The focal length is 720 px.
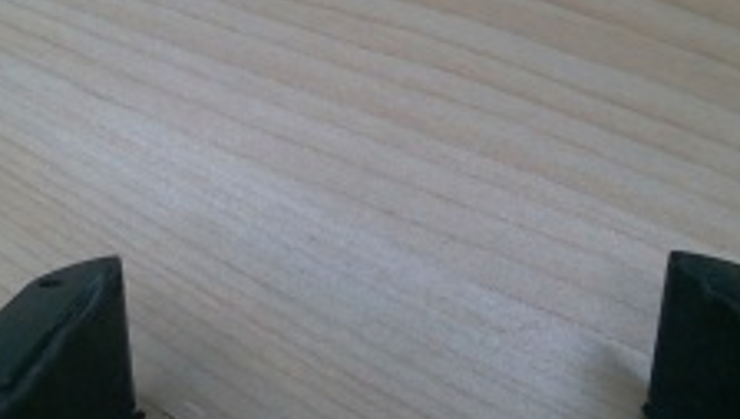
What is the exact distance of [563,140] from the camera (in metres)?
0.132

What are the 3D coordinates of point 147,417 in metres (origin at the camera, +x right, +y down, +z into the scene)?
(-0.032, 0.030, 0.101)

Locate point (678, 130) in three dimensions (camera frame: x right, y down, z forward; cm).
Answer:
(5.6, -1.4, 13.5)

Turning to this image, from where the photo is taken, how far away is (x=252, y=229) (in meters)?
0.119

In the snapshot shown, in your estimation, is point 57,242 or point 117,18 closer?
point 57,242

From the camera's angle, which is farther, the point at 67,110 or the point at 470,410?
the point at 67,110

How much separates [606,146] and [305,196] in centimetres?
5.5

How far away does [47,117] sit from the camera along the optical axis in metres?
0.129

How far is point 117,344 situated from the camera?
8.1cm

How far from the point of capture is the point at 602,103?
13.7 cm

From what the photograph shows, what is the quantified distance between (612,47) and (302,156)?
6.6 cm

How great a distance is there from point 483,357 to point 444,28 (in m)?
0.069

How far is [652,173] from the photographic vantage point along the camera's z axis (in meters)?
0.129

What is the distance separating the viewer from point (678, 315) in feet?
0.276

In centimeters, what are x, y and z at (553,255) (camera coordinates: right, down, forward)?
(3.0, 0.8, 12.0)

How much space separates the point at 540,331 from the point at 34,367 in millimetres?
75

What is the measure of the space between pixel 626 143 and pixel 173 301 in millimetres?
84

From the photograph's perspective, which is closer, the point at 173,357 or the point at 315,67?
the point at 173,357

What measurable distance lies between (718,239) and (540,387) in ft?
0.139

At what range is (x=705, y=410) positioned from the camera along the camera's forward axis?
80 mm

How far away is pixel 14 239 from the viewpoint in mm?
115
